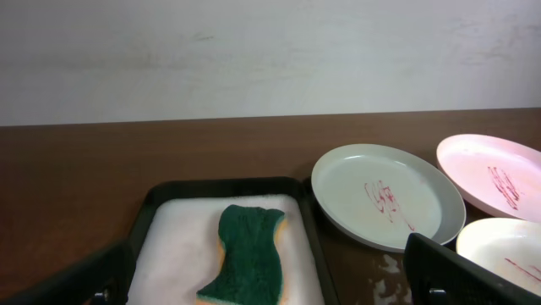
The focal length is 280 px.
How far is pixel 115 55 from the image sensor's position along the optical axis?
531mm

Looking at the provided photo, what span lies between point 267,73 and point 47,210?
0.438 metres

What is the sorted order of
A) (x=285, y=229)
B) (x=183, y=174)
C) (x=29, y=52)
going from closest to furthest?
(x=285, y=229)
(x=183, y=174)
(x=29, y=52)

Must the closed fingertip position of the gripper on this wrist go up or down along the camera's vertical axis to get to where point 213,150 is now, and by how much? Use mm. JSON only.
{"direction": "up", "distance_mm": 39}

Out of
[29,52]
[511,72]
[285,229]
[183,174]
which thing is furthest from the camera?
[511,72]

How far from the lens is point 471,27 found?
0.589 metres

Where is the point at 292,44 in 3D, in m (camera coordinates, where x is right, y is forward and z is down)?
(0.042, 0.559, -0.222)

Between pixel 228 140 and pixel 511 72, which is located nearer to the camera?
pixel 228 140

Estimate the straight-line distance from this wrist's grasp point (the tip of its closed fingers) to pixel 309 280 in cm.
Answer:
18.6

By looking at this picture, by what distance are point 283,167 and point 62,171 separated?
0.351 meters

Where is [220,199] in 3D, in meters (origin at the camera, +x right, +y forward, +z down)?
(-0.066, 0.356, 0.060)

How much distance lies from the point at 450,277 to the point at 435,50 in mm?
673

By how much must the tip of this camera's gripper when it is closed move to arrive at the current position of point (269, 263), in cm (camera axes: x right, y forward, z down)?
(-0.1, 15.8, 6.8)

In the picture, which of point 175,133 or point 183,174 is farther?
point 175,133

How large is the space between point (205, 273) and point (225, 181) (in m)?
0.123

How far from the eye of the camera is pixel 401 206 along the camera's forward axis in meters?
0.352

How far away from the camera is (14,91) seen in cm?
54.4

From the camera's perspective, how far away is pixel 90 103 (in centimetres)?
57.3

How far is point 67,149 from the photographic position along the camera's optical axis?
490mm

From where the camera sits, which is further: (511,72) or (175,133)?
(511,72)

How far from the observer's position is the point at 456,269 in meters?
0.070

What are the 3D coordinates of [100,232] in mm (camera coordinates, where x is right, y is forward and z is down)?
(-203, 323, 94)

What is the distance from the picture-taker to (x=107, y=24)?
0.504 meters

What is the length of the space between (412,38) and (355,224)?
0.464 meters

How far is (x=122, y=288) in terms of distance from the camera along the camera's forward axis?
0.088 meters

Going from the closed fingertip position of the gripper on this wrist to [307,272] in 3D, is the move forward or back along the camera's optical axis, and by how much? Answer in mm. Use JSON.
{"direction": "forward", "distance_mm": 169}

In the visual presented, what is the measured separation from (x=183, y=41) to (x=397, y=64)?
461 millimetres
